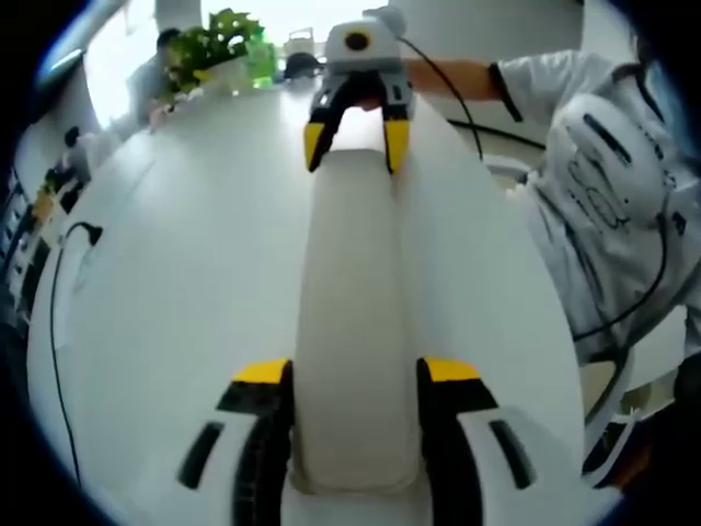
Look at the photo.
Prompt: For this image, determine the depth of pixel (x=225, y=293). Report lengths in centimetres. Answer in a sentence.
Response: From the lens, pixel (x=225, y=293) is about 14.5 centimetres away.

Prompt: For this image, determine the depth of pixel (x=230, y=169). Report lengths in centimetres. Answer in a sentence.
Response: From the lens, pixel (x=230, y=169) is about 23.6 centimetres away.

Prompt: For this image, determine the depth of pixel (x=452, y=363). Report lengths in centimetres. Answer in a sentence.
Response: From the lens, pixel (x=452, y=363) is about 9.7 centimetres away.

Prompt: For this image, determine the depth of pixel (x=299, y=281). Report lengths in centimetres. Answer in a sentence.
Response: From the lens, pixel (x=299, y=281) is about 15.2 centimetres away.

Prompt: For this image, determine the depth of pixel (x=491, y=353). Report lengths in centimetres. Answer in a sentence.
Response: From the lens, pixel (x=491, y=353) is about 12.2 centimetres away.

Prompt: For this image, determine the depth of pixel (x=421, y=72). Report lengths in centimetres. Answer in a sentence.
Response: From the lens, pixel (x=421, y=72) is about 23.1 centimetres away.

